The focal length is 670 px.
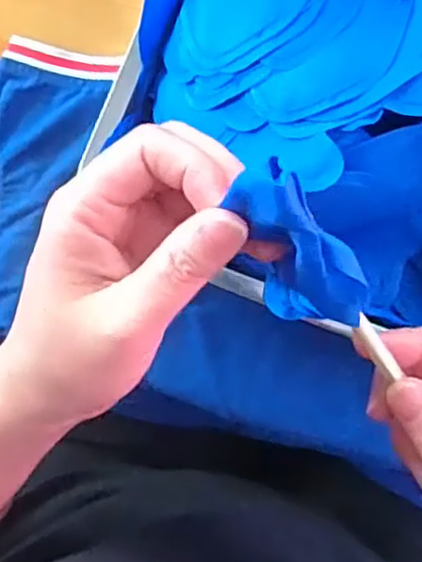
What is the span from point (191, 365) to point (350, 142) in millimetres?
159

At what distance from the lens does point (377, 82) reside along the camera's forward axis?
0.289 meters

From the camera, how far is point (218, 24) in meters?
0.318

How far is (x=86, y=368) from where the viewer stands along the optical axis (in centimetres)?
22.4

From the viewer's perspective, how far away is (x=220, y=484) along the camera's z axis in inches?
16.44

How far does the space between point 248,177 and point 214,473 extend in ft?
0.872

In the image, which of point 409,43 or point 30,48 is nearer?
point 409,43

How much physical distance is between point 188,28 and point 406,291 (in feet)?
0.601

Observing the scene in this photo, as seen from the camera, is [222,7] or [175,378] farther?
[175,378]

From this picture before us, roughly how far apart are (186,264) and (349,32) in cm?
15.5

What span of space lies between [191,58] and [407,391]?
0.183 m

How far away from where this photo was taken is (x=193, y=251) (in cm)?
21.3

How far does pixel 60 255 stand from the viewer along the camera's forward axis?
0.729ft

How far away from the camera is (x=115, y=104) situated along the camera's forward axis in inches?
13.68

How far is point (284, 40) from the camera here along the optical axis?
29.9 centimetres

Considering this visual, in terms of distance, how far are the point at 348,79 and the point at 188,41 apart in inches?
3.37

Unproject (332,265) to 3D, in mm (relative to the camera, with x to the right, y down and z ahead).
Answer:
(38, -6, 217)

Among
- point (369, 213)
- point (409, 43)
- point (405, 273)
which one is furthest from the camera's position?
point (405, 273)

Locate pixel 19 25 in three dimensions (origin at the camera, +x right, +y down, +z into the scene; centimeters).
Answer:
(-11.9, -15.8, 39.2)

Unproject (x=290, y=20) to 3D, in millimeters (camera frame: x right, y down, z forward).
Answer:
(38, -122, 300)

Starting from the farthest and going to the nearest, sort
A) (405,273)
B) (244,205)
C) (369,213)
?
(405,273), (369,213), (244,205)

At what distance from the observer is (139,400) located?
1.307 ft
